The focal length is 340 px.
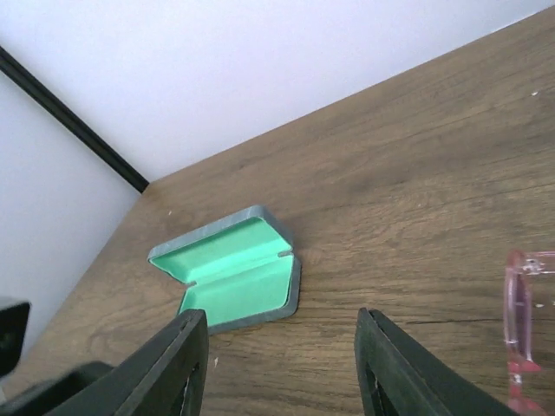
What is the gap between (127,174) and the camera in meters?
0.910

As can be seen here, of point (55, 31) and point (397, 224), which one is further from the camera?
point (55, 31)

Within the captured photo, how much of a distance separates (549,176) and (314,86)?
418mm

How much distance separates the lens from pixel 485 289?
9.16 inches

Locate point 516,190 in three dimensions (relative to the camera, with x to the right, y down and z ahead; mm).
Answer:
(193, -14, 269)

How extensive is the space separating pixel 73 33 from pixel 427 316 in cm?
77.1

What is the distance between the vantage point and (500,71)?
380mm

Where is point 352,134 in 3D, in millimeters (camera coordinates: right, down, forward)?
(107, -102, 473)

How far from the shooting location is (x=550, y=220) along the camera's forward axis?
238 millimetres

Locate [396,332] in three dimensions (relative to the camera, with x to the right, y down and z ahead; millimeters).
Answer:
(28, 29, 77)

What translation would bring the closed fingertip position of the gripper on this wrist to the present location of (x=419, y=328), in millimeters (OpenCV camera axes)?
(101, 52, 146)

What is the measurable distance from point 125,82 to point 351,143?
51.8 centimetres

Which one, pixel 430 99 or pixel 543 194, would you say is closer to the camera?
pixel 543 194

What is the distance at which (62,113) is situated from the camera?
80.5cm

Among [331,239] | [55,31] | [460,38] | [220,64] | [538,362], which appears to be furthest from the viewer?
[55,31]

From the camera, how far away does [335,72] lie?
0.574 metres

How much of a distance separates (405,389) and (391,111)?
44.4 cm

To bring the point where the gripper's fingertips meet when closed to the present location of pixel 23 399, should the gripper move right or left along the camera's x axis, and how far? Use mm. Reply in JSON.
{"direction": "left", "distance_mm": 144}

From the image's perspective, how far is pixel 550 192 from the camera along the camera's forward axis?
25.2 cm

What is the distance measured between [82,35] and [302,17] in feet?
1.432

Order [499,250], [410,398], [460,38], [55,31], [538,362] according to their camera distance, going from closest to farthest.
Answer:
[410,398]
[538,362]
[499,250]
[460,38]
[55,31]

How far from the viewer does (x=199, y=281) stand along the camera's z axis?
41.4 centimetres

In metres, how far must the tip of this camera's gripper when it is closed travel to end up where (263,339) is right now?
0.241

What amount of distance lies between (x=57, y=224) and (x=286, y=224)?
61.5 cm

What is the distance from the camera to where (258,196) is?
1.671 ft

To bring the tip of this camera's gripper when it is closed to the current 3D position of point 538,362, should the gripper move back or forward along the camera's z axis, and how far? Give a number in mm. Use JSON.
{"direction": "forward", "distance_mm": 95}

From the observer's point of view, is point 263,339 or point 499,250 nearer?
point 499,250
